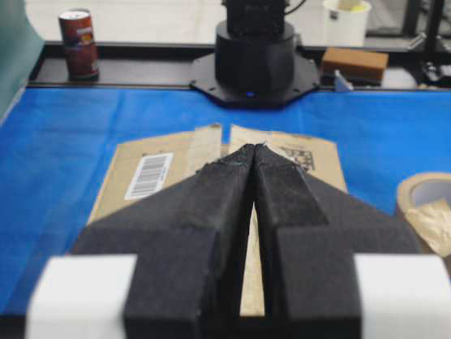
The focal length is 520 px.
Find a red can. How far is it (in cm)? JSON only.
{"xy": [78, 41], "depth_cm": 82.0}
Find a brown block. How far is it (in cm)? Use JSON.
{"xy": [356, 62], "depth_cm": 85.2}
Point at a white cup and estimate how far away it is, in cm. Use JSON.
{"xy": [346, 20], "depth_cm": 236.8}
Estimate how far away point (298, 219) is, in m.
0.080
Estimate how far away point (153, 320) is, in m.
0.061
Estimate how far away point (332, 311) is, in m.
0.062
